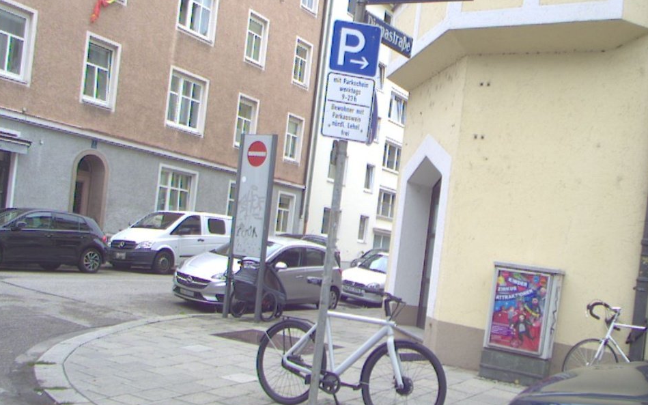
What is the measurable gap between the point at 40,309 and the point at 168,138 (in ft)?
51.0

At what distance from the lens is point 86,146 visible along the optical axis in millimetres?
22522

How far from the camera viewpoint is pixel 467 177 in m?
8.50

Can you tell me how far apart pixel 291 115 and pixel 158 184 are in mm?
8508

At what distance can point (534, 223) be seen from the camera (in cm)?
794

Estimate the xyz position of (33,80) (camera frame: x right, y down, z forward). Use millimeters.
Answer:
(-8525, -3395, 20903)

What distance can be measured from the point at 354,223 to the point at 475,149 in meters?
28.2

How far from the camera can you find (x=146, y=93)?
960 inches

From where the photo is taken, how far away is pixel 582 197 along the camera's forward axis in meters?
7.65

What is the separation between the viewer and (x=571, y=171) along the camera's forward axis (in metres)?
7.76

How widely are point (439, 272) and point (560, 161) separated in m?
2.05

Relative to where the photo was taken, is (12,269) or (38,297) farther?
(12,269)

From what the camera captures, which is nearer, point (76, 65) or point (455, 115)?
point (455, 115)

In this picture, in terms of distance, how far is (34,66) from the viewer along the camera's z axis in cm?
2095

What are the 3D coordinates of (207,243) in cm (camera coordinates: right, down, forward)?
(-345, 121, 2048)

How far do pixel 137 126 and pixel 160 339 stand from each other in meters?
16.5

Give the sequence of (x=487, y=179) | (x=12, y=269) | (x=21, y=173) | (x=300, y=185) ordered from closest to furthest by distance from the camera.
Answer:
(x=487, y=179) < (x=12, y=269) < (x=21, y=173) < (x=300, y=185)

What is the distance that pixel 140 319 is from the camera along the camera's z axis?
10.9m

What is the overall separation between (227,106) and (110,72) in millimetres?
5444

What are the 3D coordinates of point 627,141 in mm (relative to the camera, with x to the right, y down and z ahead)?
(3421, -668, 7459)

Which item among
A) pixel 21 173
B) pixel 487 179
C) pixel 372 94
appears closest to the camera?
pixel 372 94

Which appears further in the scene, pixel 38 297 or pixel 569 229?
pixel 38 297

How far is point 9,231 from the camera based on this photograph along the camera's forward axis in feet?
50.0
